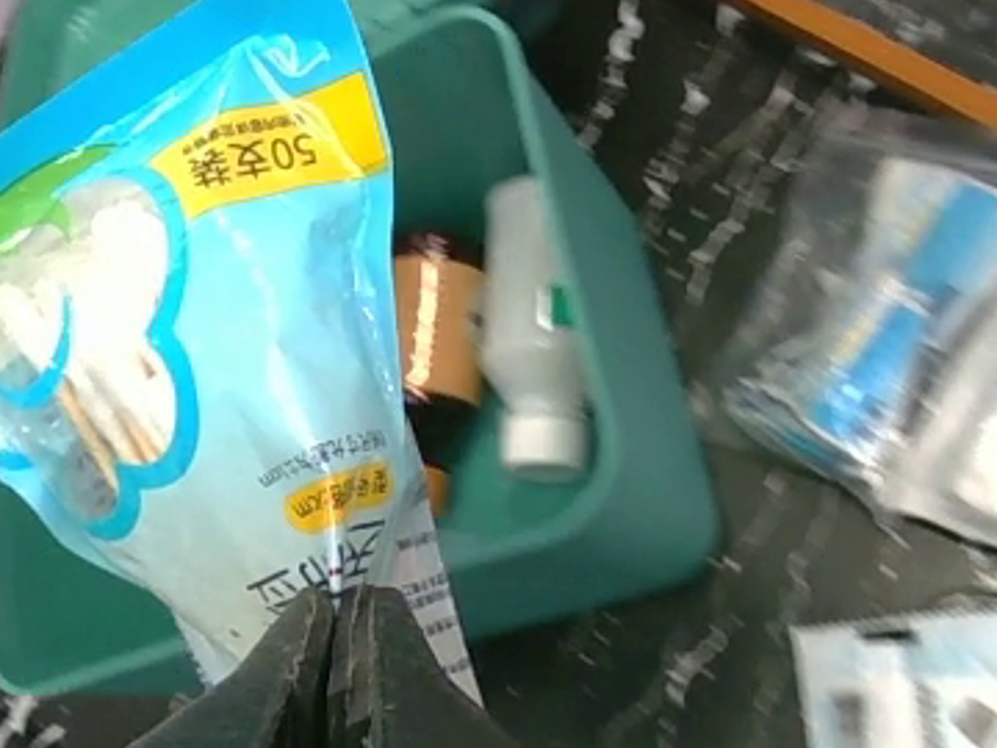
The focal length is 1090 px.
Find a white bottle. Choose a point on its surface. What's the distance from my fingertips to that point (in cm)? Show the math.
Where the fingertips would meet: at (338, 607), depth ≈ 14.9 cm
White bottle: at (535, 369), depth ≈ 35.9 cm
Forward = object depth − fingertip depth = 35.9 − 14.9 = 21.0 cm
Right of the fingertips ≈ 5.3 cm
Down from the fingertips ≈ -5.4 cm
Total distance = √(forward² + right² + down²) = √(21.0² + 5.3² + (-5.4)²) = 22.3 cm
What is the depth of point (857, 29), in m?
0.340
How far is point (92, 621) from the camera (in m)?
0.381
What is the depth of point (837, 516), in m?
0.344
